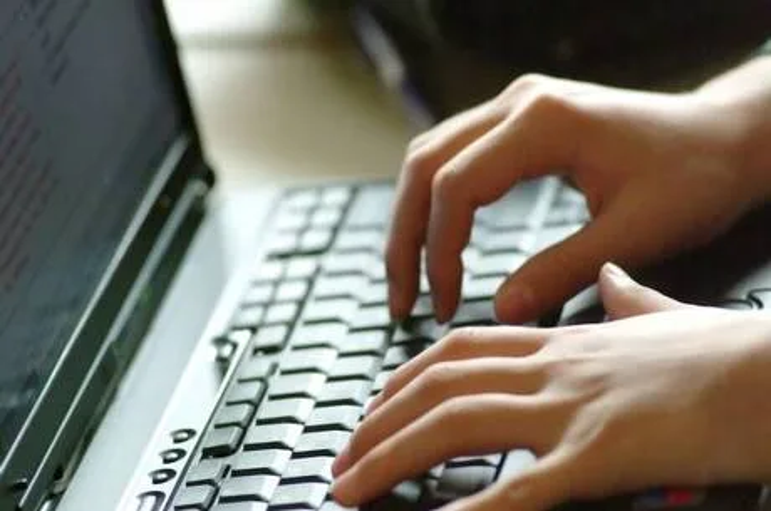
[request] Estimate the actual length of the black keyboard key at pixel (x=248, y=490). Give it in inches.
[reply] roughly 0.7 inches
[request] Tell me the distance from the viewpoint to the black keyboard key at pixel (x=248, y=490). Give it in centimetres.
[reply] roughly 78.7 centimetres
